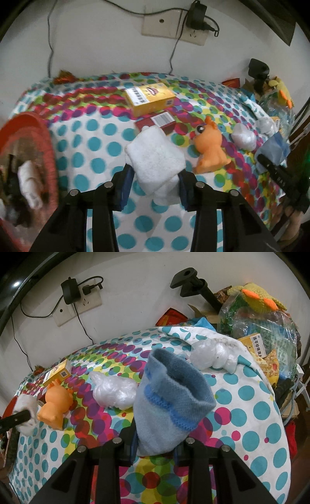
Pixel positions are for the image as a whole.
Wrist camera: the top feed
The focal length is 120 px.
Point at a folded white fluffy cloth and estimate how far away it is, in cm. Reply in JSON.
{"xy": [155, 157], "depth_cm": 9.3}
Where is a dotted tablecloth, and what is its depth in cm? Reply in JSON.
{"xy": [100, 147], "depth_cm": 17.2}
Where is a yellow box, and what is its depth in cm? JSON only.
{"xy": [150, 99], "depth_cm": 20.5}
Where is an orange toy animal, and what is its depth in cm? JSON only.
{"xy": [210, 147], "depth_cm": 14.7}
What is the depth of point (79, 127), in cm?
18.1
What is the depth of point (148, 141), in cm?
9.9
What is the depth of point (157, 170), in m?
0.089
